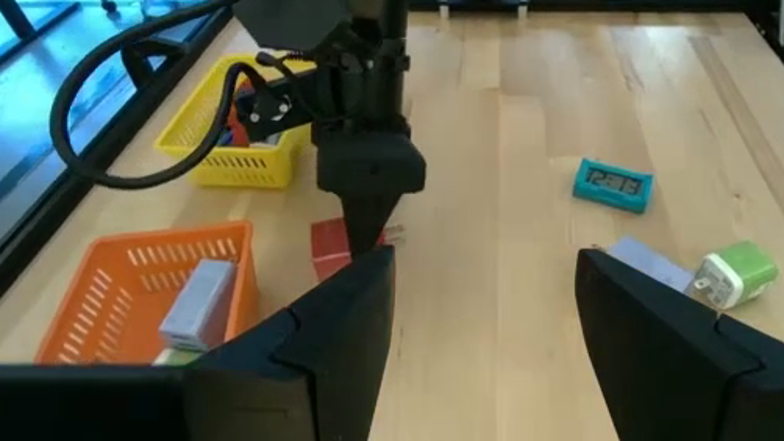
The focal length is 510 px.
If this photo were printed on thin paper and viewed from the printed side, on which side would the yellow bin at (236, 166) be: left or right?
Left.

Would the left arm have the shorter reach to the orange bin at (136, 268), if arms stood at the photo's left and right edges?
Yes.

Moving the clock at (611, 185) which way, left or right, would make it less off-centre in the picture?
Left.

